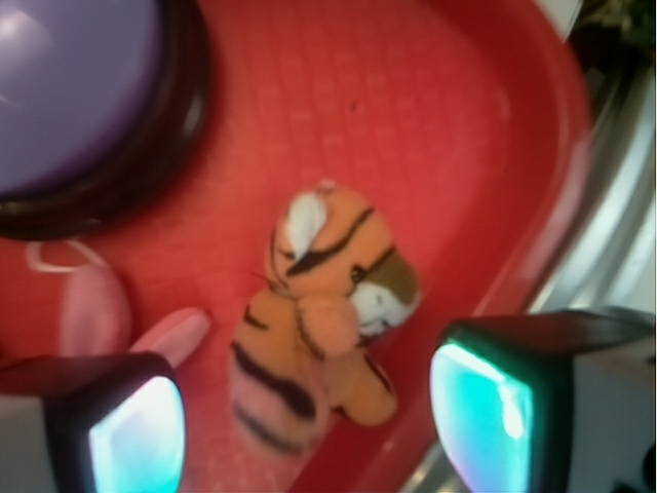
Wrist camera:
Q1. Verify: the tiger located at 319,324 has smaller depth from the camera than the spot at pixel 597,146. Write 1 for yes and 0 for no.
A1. 1

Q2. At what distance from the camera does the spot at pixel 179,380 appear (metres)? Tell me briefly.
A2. The camera is 0.097 metres from the spot at pixel 179,380.

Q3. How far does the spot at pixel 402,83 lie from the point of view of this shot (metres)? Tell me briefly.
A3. It's 0.104 metres away.

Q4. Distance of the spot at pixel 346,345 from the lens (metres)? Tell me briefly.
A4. Roughly 0.065 metres from the viewpoint.

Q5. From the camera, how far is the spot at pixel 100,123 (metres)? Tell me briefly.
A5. Its depth is about 0.065 metres.

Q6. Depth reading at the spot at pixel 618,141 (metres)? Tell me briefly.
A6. It's roughly 0.102 metres from the lens.

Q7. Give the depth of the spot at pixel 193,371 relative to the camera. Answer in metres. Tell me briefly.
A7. 0.098 metres.

